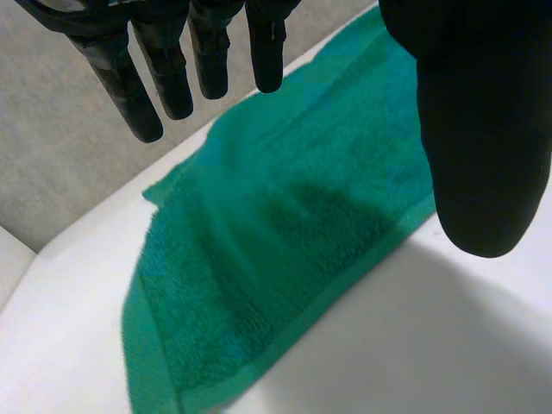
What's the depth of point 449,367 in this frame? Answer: ~5.3 in.
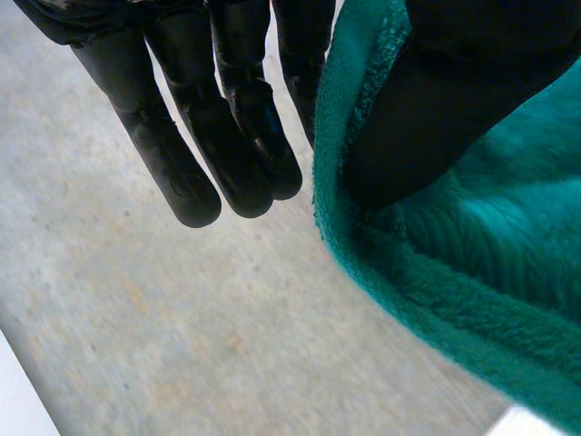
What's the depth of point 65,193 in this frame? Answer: ~28.4 in.
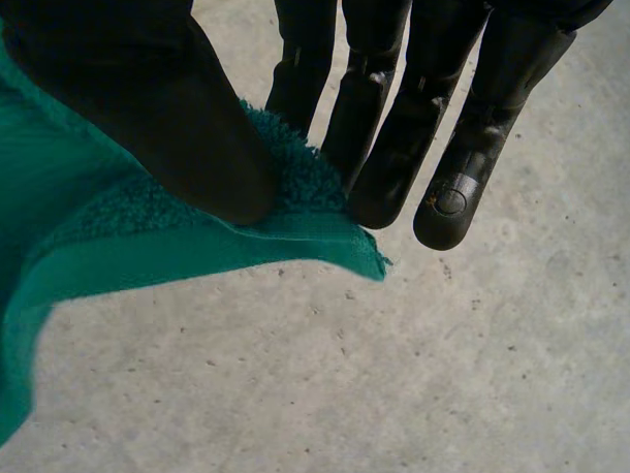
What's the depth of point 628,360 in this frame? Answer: ~30.2 in.
